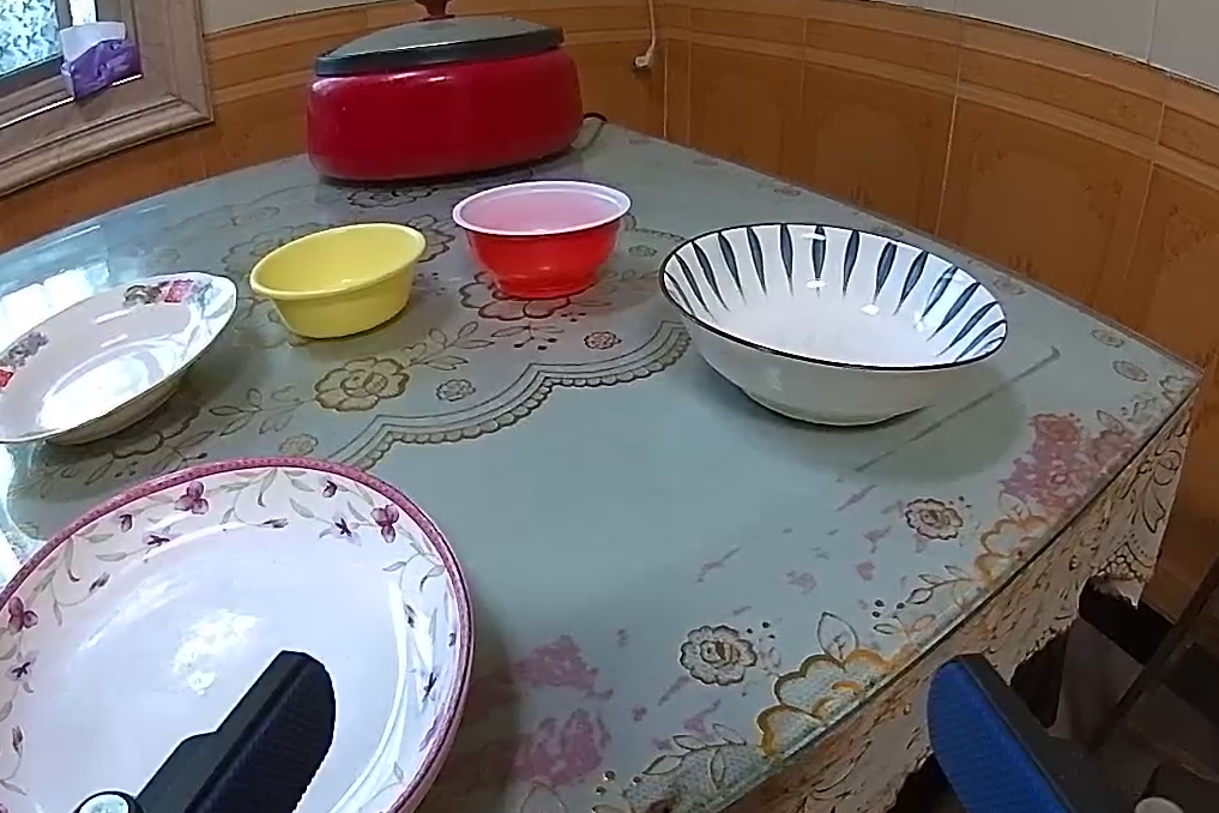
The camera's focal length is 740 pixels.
Comparing the red electric pot with the bowl @ column 541, row 239, the nearer to the camera is the bowl.
The span of the bowl @ column 541, row 239 from edge to edge is 9.1 cm.
The camera sees the white plate @ column 142, row 622 at a depth of 23.5 cm.
